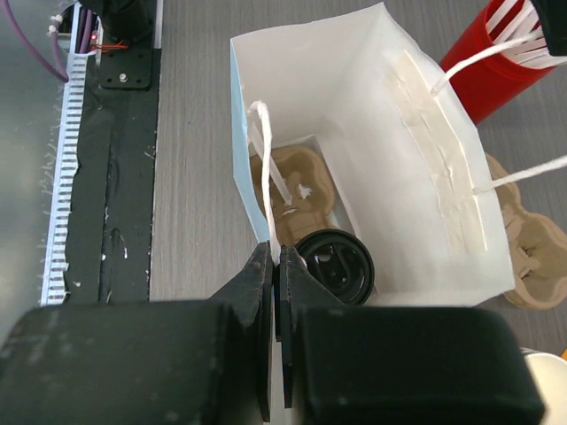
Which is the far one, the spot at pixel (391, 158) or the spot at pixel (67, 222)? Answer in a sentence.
As for the spot at pixel (391, 158) and the spot at pixel (67, 222), the farther away is the spot at pixel (67, 222).

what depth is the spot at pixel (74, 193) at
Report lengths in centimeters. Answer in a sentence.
The camera is separated from the spot at pixel (74, 193) by 44.7 cm.

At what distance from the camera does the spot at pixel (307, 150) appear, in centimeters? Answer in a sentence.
The spot at pixel (307, 150) has a depth from the camera of 42.7 cm.

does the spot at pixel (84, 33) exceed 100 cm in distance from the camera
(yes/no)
no

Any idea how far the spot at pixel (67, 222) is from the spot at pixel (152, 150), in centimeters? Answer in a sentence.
The estimated distance from the spot at pixel (152, 150) to the spot at pixel (67, 222) is 14.2 cm.

